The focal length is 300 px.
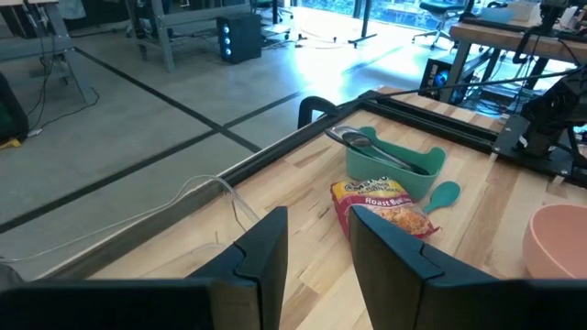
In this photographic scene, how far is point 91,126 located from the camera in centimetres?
240.7

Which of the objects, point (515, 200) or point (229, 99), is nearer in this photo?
point (515, 200)

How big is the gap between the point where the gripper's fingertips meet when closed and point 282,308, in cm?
26.4

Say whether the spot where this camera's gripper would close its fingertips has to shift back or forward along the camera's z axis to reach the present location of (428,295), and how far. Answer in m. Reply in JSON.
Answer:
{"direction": "back", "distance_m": 0.053}

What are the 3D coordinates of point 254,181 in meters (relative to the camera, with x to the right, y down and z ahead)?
(-0.070, 0.024, 0.508)

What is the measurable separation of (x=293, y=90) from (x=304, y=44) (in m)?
1.78

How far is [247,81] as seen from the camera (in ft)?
10.74

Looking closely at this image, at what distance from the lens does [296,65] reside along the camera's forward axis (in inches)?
147.55

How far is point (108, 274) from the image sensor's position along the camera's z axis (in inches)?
14.09

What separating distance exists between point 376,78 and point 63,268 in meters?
3.52

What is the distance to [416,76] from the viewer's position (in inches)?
139.33

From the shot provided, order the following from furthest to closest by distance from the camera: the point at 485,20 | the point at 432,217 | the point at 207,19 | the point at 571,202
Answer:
the point at 207,19 → the point at 485,20 → the point at 571,202 → the point at 432,217

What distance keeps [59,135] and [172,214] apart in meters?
2.52

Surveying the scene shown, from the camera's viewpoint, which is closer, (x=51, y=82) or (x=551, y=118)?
(x=551, y=118)

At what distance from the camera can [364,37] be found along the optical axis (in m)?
4.73

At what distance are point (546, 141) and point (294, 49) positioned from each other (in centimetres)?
416.4

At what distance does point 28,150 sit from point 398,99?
256.6 centimetres

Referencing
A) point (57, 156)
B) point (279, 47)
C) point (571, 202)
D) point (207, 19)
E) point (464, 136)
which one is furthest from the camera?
point (279, 47)

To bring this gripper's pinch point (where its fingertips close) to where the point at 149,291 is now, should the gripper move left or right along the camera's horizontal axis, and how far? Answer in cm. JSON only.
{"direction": "left", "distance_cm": 2.7}

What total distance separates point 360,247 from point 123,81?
12.333ft

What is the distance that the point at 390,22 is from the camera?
5.03 m

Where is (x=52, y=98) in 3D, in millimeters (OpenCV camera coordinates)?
(-2295, -656, 2775)

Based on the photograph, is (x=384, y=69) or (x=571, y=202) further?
(x=384, y=69)

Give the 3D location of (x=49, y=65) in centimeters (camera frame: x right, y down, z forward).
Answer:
(-239.4, -99.9, 286.3)

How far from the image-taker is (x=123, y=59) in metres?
3.78

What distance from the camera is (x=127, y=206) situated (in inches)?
66.37

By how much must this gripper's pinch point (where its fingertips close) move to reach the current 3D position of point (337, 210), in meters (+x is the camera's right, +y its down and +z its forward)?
(0.050, 0.042, 0.318)
